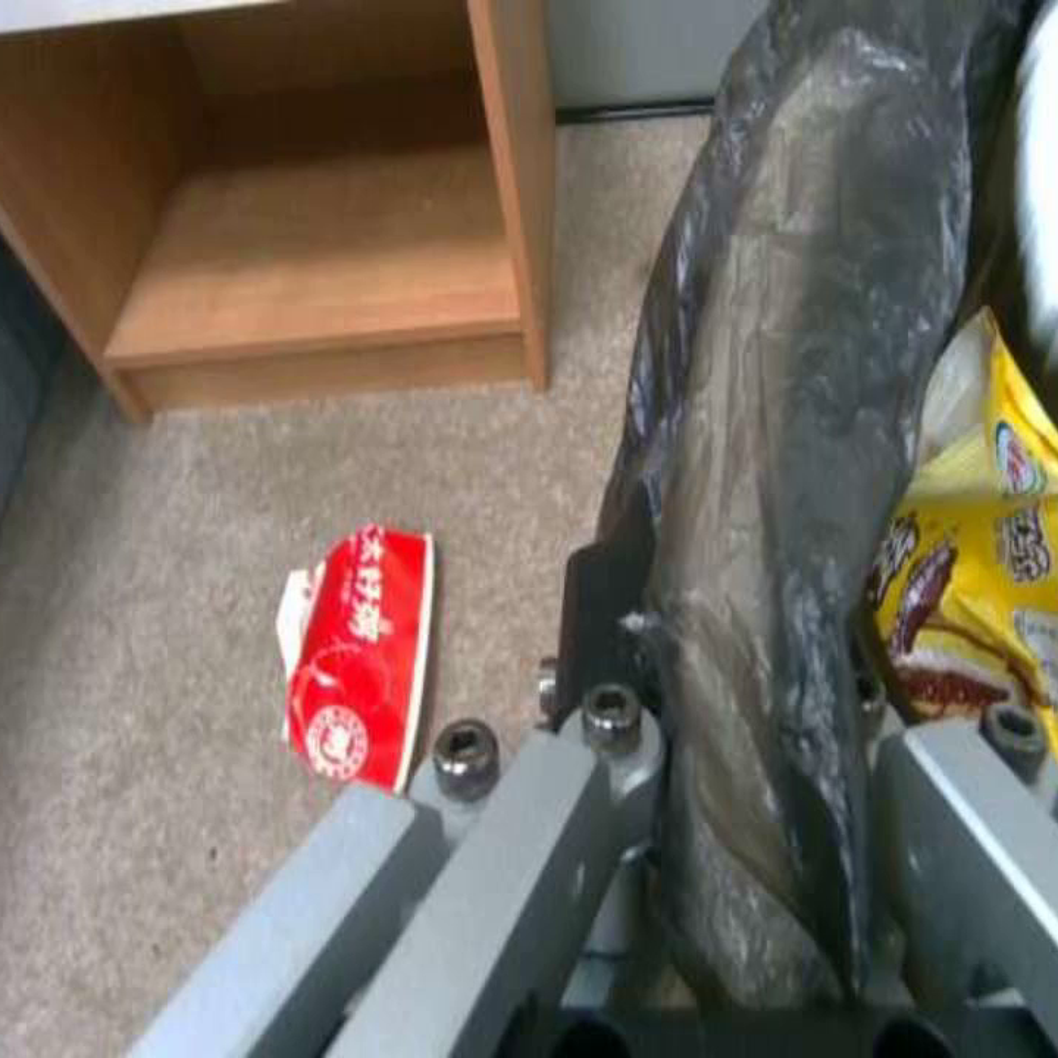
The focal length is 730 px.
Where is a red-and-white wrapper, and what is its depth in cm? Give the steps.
Pixel: (357, 612)
Endpoints: (282, 645), (424, 663)
Size in pixels = √((424 − 282)² + (663 − 645)²) = 143 px
Real size ≈ 9.9 cm
Distance = focal length × real size ÷ size in pixels = 730 × 9.9 ÷ 143 = 50.5 cm
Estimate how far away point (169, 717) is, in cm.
56.5
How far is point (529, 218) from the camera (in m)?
0.609
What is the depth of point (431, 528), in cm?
62.1
